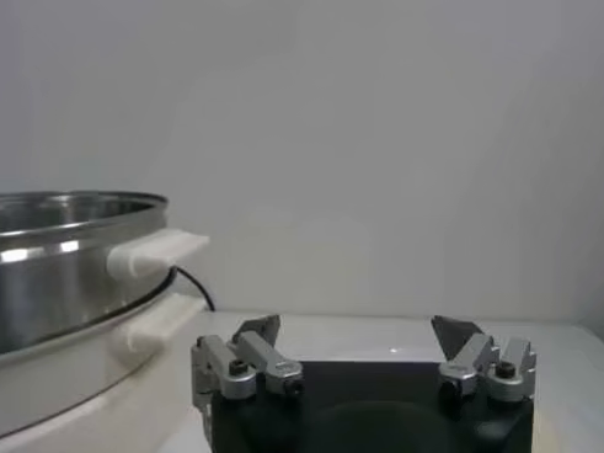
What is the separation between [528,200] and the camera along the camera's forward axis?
0.551 meters

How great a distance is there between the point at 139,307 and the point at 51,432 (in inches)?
3.79

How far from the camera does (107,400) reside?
12.35 inches

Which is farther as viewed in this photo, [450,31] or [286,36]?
[286,36]

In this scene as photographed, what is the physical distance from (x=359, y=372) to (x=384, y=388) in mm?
14

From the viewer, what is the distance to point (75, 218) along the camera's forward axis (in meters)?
0.492

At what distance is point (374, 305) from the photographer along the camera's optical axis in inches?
25.06

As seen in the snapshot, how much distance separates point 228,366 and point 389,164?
49.8 cm

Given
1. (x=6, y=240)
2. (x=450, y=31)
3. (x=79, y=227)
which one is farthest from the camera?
(x=450, y=31)

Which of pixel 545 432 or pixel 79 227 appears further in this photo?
pixel 545 432

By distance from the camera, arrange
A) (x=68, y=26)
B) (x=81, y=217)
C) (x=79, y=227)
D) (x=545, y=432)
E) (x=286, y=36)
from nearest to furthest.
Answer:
(x=79, y=227), (x=545, y=432), (x=81, y=217), (x=286, y=36), (x=68, y=26)

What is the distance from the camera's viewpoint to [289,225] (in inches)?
25.52

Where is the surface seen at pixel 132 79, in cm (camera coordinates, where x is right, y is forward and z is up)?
(-26.7, 66.3, 23.3)

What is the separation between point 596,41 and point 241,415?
624mm

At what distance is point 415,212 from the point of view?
0.597 metres

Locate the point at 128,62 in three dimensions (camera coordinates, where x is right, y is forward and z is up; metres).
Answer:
(-0.271, 0.659, 0.258)

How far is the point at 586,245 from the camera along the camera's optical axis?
54.1 cm

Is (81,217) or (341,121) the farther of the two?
(341,121)

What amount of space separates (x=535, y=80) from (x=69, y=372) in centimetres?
61.1

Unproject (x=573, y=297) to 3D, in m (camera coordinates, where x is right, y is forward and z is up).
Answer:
(0.402, 0.558, -0.105)

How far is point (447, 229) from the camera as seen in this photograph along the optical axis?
588 millimetres

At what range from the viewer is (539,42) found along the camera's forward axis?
0.512m

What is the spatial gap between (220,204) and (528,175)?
1.544ft
